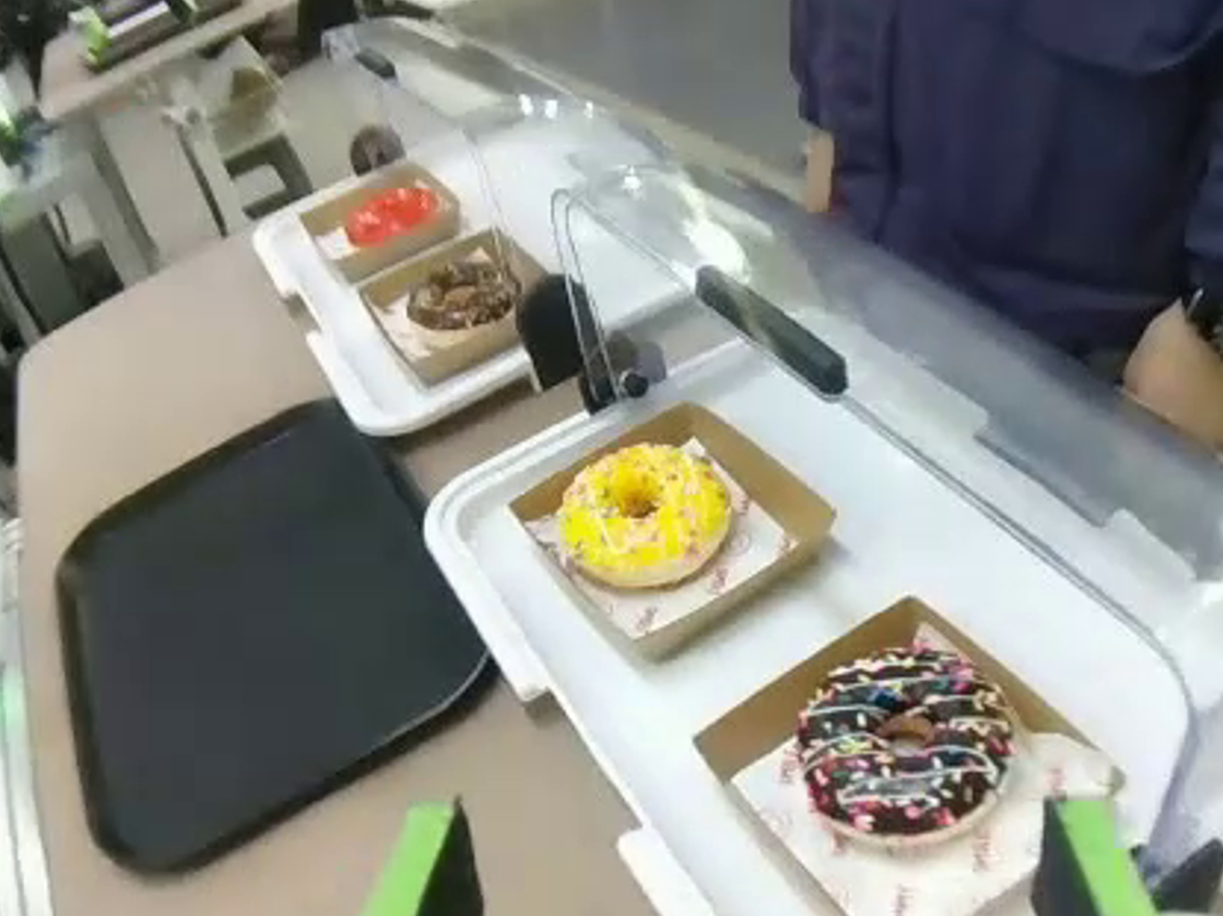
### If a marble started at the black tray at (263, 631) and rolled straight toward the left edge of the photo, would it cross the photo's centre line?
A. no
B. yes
A. no

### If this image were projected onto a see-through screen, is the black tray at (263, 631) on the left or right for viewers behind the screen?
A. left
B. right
B. right

